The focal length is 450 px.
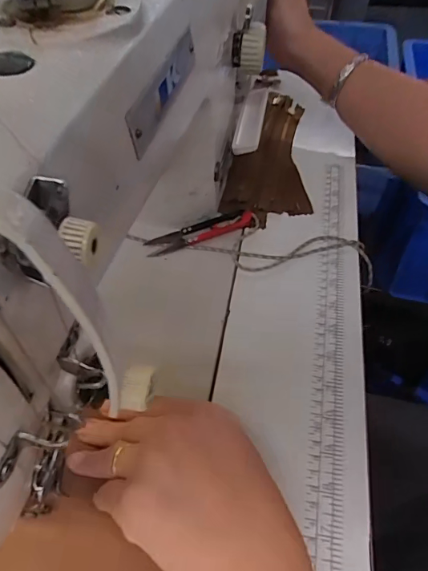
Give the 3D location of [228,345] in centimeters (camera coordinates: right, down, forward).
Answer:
(1.1, 4.8, 35.9)

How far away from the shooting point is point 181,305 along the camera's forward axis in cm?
38.3

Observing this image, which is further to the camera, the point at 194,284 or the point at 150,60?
the point at 194,284

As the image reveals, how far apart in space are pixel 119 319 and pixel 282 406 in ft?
0.475

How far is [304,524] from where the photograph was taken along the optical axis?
0.274 metres

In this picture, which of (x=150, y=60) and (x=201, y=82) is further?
(x=201, y=82)

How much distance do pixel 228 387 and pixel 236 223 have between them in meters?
0.170

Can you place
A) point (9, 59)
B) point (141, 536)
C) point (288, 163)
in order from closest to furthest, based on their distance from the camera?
1. point (9, 59)
2. point (141, 536)
3. point (288, 163)

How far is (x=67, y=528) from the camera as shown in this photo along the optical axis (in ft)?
0.855

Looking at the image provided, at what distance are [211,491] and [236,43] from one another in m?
0.358

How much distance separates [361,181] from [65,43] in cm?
50.7

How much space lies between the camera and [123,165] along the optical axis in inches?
7.99

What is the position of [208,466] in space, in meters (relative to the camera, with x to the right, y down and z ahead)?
(-0.003, 0.094, 0.231)

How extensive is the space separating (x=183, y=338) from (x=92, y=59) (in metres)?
0.222

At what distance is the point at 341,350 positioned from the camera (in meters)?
0.352

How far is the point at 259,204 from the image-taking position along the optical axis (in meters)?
0.452

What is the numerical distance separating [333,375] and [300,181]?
0.767 feet

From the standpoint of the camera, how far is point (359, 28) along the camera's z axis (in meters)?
0.878

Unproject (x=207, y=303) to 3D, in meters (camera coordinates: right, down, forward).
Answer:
(-0.005, 0.016, 0.385)

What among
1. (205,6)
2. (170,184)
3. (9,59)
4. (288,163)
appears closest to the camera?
(9,59)

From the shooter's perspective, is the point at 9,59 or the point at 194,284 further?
the point at 194,284

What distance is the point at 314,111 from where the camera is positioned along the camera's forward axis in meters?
0.617

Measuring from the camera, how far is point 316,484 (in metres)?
0.288
